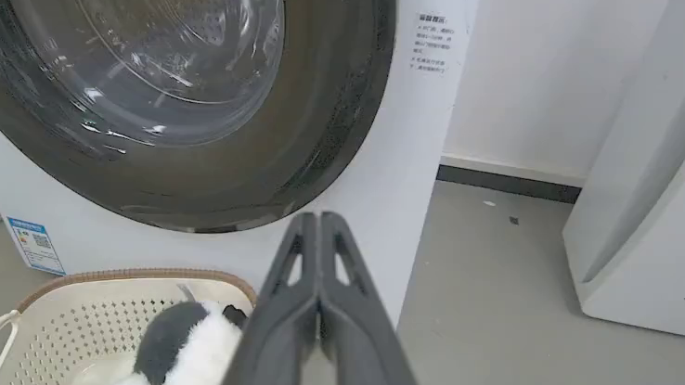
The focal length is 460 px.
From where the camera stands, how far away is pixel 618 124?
2.421ft

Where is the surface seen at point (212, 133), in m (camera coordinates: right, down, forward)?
(-0.145, -0.067, 0.499)

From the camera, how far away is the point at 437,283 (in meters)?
0.816

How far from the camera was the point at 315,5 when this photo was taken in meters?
0.362

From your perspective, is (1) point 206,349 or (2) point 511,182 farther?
(2) point 511,182

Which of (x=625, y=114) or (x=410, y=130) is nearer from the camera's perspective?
(x=410, y=130)

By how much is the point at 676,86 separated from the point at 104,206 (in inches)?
28.48

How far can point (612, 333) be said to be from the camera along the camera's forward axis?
75.4cm

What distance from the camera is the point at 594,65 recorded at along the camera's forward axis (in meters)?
0.850

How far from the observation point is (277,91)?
16.64 inches

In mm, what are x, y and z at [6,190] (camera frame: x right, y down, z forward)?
(-482, -3, 614)

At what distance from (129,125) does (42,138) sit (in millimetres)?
102

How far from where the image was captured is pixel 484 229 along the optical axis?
3.105ft

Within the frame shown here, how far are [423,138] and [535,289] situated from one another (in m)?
0.513

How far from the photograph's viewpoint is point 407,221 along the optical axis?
0.500 metres

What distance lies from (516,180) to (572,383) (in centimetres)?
45.7

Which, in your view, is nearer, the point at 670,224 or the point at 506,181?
the point at 670,224

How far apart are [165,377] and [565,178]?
2.833 feet

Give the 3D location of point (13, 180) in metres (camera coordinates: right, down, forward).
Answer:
(-0.458, -0.017, 0.597)

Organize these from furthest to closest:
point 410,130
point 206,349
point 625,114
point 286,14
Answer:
point 625,114, point 206,349, point 410,130, point 286,14

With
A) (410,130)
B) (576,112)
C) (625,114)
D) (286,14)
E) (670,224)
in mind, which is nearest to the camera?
(286,14)

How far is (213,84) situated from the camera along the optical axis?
500mm

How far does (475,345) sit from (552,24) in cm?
56.8
